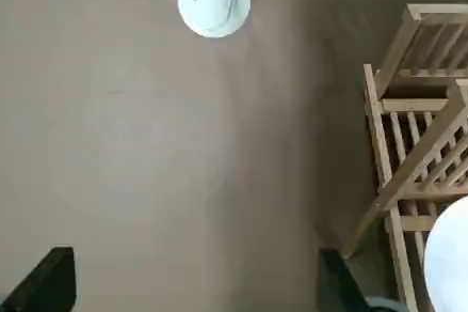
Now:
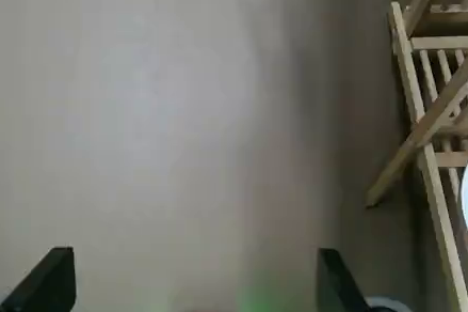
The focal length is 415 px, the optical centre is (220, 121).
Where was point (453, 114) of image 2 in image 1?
[420, 179]
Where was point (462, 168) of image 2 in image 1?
[427, 232]
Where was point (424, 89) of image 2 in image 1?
[394, 149]
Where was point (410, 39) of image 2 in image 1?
[381, 100]
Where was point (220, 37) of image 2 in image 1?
[199, 93]
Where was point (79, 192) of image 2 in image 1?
[58, 238]
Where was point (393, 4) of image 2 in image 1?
[366, 66]
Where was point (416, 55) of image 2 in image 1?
[386, 116]
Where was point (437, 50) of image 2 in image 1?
[407, 112]
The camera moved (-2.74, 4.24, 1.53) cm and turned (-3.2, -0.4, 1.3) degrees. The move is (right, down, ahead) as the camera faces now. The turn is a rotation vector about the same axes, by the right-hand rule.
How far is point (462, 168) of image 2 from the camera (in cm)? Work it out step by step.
Match in image 1: (427, 232)
Lens distortion: small
With the camera's turn undone = (427, 232) rotated by (3.2, 0.4, -1.3) degrees = (430, 203)
Shift in y = 203 - 168 = 35 px
Pixels from centre = 203 - 121 = 82 px
Depth = (focal length * move down - pixels from centre * move ahead) / shift = (415 * 4.24 - 82 * 1.53) / 35 = (1759.6 - 125.46) / 35 = 1634.14 / 35 = 46.7 cm
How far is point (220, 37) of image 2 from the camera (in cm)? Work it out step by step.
Match in image 1: (199, 93)
Lens distortion: small
With the camera's turn undone = (199, 93) rotated by (3.2, 0.4, -1.3) degrees = (201, 70)
Shift in y = 70 - 37 = 33 px
Pixels from centre = 70 - 121 = -51 px
Depth = (focal length * move down - pixels from centre * move ahead) / shift = (415 * 4.24 - (-51) * 1.53) / 33 = (1759.6 - (-78.03)) / 33 = 1837.63 / 33 = 55.7 cm
